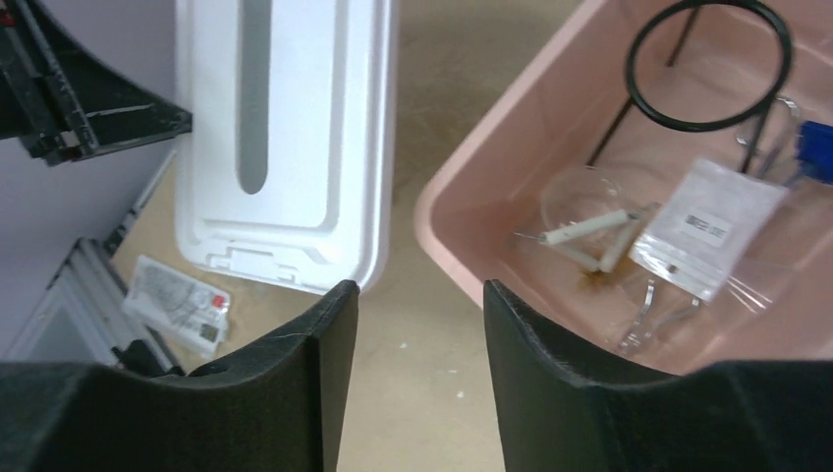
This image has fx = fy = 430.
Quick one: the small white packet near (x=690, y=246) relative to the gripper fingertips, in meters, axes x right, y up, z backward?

0.184, 0.013, -0.140

